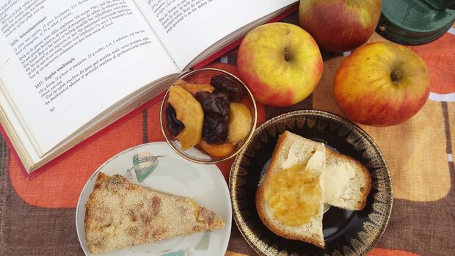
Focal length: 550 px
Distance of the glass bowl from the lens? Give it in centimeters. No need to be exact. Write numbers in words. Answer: forty-seven centimetres
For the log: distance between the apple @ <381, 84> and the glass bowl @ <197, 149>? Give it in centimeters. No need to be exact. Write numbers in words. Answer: sixteen centimetres
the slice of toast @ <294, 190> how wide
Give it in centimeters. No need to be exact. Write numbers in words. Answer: five centimetres
